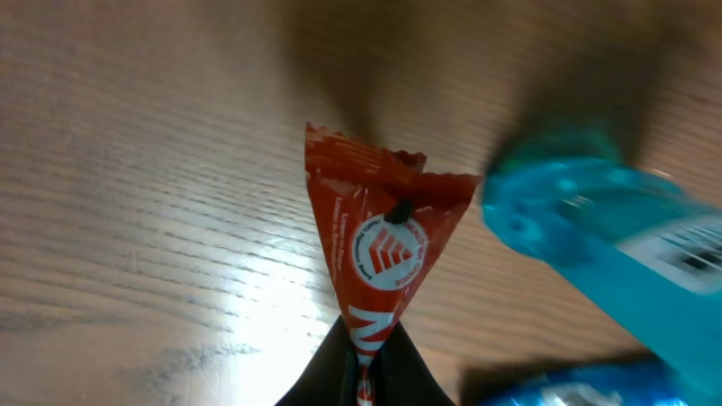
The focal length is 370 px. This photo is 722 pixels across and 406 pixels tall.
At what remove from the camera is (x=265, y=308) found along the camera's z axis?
0.557 feet

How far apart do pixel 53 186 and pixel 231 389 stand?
0.122m

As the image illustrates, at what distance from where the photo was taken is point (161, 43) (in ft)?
0.422

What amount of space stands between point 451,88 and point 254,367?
6.27 inches

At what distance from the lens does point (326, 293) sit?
17.2 centimetres

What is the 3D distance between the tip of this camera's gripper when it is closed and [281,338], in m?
0.096

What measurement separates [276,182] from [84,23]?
8.4cm

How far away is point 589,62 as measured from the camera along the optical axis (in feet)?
0.500

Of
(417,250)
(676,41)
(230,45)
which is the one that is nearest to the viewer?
(417,250)

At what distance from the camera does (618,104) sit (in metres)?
0.160

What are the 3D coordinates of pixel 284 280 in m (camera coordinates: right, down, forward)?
(-0.036, 0.035, 0.166)

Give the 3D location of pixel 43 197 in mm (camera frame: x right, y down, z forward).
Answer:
(-124, -2, 140)

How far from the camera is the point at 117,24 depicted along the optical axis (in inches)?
4.91

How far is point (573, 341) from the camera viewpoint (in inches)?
8.04

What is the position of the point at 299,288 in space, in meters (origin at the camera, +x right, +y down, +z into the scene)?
(-0.030, 0.039, 0.169)

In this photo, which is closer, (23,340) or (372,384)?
(372,384)

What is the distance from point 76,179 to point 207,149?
0.167 feet

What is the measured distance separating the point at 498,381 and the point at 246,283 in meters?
0.150

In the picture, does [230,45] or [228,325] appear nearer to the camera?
[230,45]

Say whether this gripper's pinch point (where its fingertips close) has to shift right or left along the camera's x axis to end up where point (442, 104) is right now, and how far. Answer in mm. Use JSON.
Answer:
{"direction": "right", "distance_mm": 33}

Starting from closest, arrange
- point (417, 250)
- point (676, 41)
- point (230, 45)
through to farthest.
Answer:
point (417, 250) → point (230, 45) → point (676, 41)

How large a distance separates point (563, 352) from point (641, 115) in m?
0.132

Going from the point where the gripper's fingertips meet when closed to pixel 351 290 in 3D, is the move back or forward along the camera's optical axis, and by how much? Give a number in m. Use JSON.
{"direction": "back", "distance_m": 0.026}

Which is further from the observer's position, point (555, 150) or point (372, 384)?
point (555, 150)

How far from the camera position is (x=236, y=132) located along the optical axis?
14.2 centimetres

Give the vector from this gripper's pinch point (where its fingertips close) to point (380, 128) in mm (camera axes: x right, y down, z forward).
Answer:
(8, -64, 54)

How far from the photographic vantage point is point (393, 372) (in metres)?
0.064
